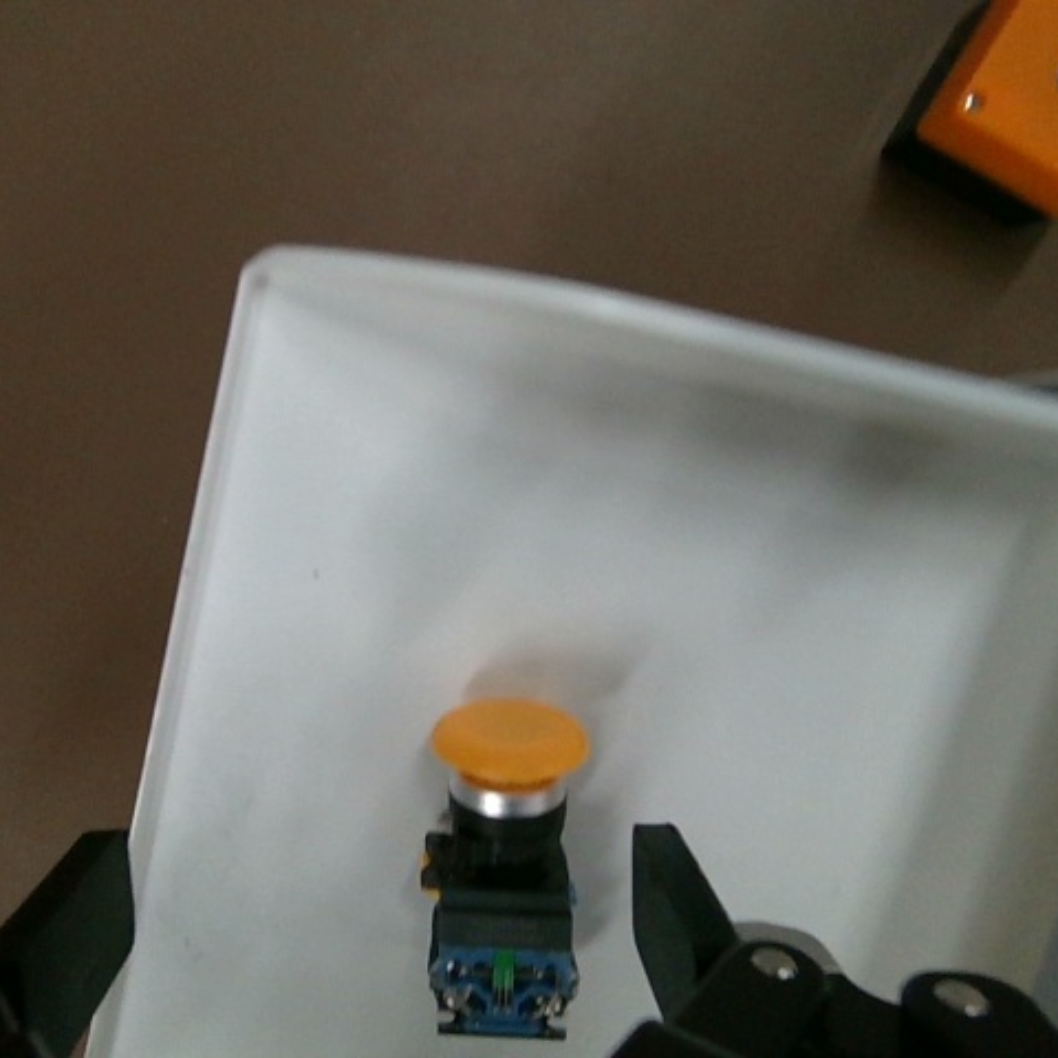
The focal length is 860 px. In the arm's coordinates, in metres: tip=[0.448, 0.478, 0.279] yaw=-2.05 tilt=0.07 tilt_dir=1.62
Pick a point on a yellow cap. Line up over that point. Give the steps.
Yellow cap: at (510, 743)
Going straight down, the gripper lands at: (418, 693)
Gap right in the picture ≈ 0.026 m
Gap up in the picture ≈ -0.006 m
Picture right, in the arm's axes = (cos(yaw), sin(yaw)) = (cos(-2.05), sin(-2.05)) = (-0.461, -0.887)
Picture up, in the arm's axes = (-sin(yaw), cos(yaw)) = (0.887, -0.461)
Move = gap right × picture right + gap up × picture up = 0.026 × (-0.461, -0.887) + (-0.006) × (0.887, -0.461) = (-0.017, -0.020) m
Goal = tip + move = (0.448, 0.478) + (-0.017, -0.020) = (0.431, 0.458) m
Distance to move = √((-0.017)² + (-0.020)²) = 0.026 m
Lined up already (within 0.02 m)? 0.026 ≥ 0.02, so no
